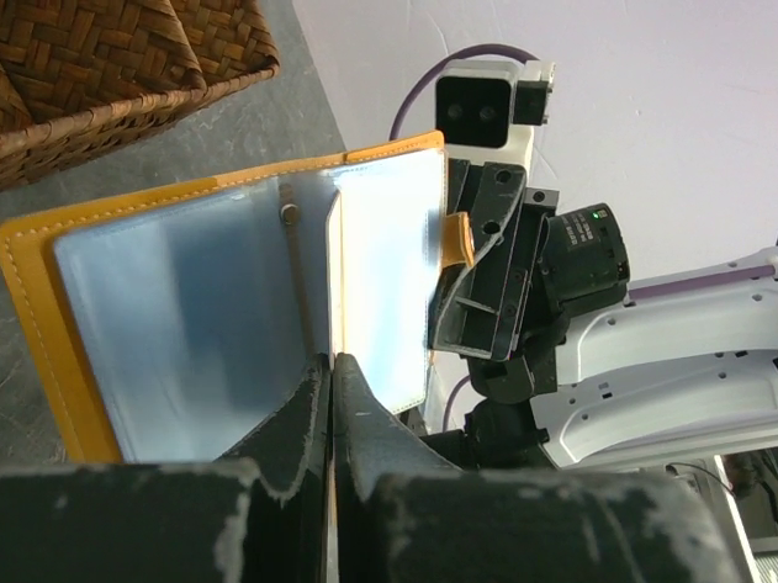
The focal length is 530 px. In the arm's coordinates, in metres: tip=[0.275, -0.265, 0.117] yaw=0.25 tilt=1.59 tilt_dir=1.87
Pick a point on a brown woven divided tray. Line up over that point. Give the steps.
Brown woven divided tray: at (63, 77)
Where the gripper would land: (237, 392)
Offset right in the picture: about -0.073 m
Offset up in the picture: about 0.122 m
Picture right, in the arm's axes = (cos(yaw), sin(yaw)) = (cos(0.25), sin(0.25)) = (0.969, 0.247)
Picture up, in the arm's axes = (-sin(yaw), cos(yaw)) = (-0.247, 0.969)
Move = offset right * picture right + offset up * picture up = -0.073 * (0.969, 0.247) + 0.122 * (-0.247, 0.969) = (-0.101, 0.100) m
Goal = tip + move = (0.275, -0.265) + (-0.101, 0.100) = (0.174, -0.165) m
Distance to move = sqrt((-0.101)^2 + 0.100^2) = 0.142 m
Lined up before moving (within 0.02 m)? 0.142 >= 0.02, so no
